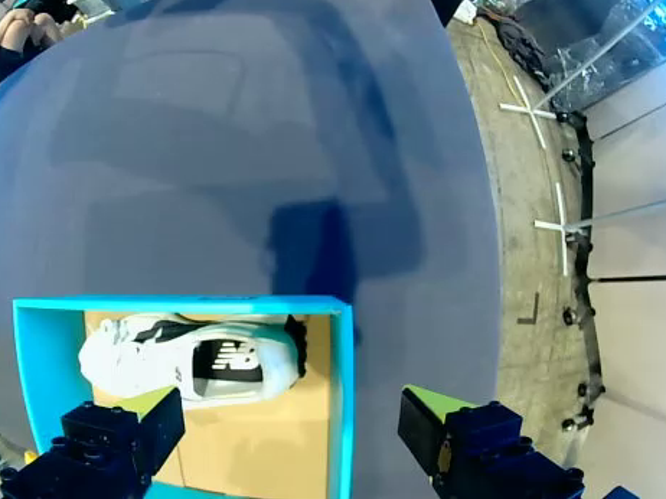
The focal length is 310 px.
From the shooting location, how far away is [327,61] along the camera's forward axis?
40.3cm

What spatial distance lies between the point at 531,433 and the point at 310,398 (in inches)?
60.27

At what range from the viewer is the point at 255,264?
35.8cm

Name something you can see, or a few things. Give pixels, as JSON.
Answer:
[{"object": "shoe", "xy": [195, 358]}]

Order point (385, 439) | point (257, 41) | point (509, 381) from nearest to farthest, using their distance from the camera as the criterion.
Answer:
point (385, 439)
point (257, 41)
point (509, 381)

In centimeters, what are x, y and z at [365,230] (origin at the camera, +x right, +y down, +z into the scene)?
(4.0, -2.4, 37.3)

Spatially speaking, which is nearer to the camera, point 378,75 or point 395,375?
point 395,375

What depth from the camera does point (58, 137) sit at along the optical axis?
1.185ft

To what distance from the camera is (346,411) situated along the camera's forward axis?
0.21 m

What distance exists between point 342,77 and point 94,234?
1.421 ft

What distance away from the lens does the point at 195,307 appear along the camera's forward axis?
0.692 feet

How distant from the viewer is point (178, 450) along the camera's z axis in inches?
12.34

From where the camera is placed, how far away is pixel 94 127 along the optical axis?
367mm

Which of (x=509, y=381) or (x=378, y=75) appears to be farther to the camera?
(x=509, y=381)

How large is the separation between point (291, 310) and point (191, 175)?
261 mm

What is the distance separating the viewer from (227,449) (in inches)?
12.62

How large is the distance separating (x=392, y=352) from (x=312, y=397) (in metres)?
0.11

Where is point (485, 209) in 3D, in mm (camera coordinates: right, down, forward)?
(215, -58, 390)
